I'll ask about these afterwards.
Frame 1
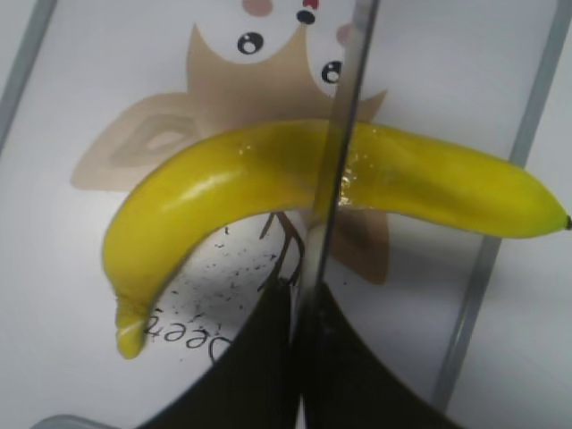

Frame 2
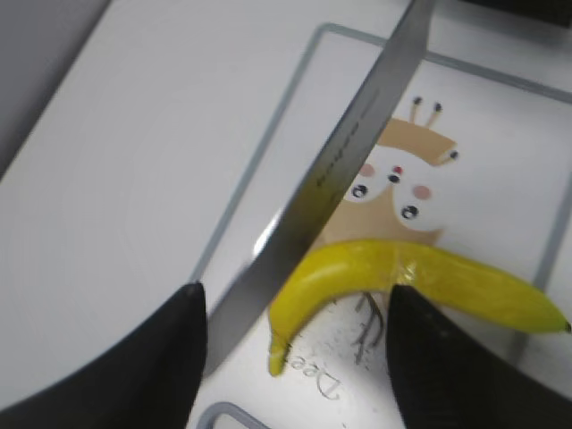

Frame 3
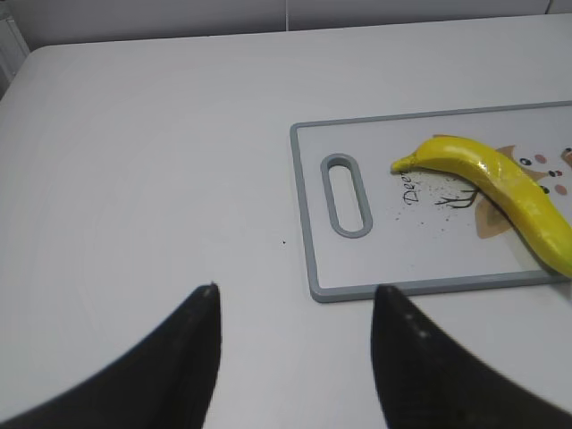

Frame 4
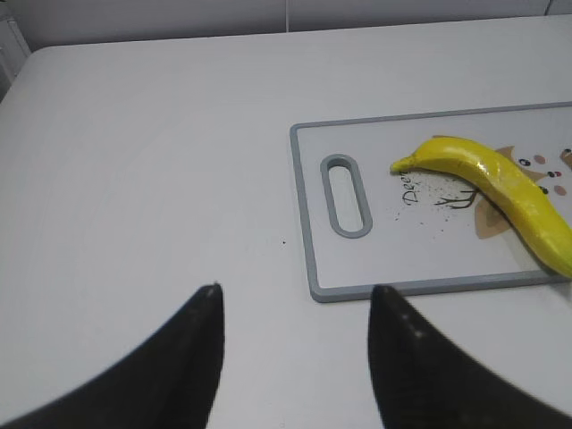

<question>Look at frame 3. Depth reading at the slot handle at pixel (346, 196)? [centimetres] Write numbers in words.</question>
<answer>forty-four centimetres</answer>
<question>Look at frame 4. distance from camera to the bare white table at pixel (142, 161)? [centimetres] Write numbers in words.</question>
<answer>fifty centimetres</answer>
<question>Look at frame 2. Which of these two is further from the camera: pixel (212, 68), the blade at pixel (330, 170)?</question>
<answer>pixel (212, 68)</answer>
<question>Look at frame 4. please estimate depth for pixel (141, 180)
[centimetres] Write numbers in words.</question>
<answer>forty-eight centimetres</answer>
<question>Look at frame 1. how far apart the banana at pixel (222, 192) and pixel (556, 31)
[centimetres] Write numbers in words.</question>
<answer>sixteen centimetres</answer>
